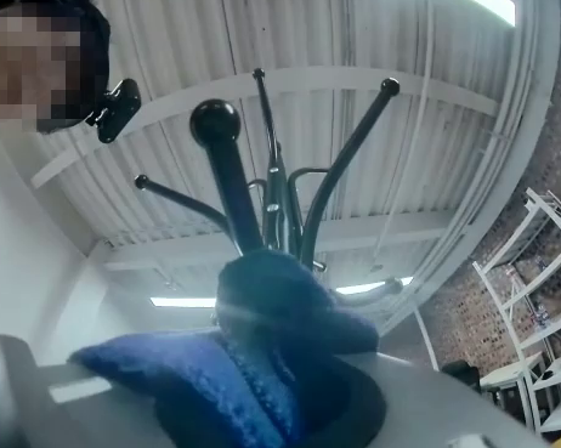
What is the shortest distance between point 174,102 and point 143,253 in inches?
82.36

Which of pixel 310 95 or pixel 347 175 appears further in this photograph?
pixel 347 175

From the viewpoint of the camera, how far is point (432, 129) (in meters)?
1.487

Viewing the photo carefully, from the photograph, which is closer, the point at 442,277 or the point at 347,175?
the point at 347,175

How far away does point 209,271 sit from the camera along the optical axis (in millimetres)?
2899

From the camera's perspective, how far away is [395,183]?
6.417 ft

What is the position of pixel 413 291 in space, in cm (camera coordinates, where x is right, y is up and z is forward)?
(279.0, -136.9, 319.0)

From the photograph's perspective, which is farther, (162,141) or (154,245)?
(154,245)

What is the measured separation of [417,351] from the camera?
2798 mm

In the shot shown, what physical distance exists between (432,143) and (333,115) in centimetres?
118.7

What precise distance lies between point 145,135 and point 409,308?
17.061 ft

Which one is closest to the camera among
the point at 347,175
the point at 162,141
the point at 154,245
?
the point at 162,141

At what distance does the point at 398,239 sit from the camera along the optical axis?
2.092 meters

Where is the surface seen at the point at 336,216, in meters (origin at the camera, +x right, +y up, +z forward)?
(0.708, 0.097, 2.256)

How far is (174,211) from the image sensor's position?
6.782ft

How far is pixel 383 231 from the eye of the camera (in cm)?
191.3

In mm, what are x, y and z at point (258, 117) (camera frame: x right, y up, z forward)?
(-188, 918, 1464)

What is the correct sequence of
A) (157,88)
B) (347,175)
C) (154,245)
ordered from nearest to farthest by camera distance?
(157,88) < (347,175) < (154,245)

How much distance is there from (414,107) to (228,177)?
2119mm

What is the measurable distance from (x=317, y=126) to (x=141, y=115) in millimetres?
1442

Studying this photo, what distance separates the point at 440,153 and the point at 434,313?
2816mm

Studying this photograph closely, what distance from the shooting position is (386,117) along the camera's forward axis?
146.3 cm

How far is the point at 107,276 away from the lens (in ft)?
7.684
